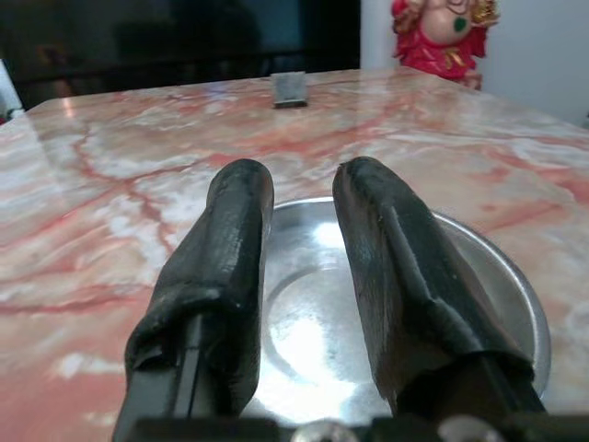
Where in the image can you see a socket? Socket not visible
Give me the depth of point (x=167, y=110). [m] Number only. 0.690
Using depth, how far is point (x=387, y=100) from point (x=213, y=189) in m? Number only. 0.640
I need to know if the plate near (x=305, y=332) is closer than 0.5 m to the camera. Answer yes or no. Yes
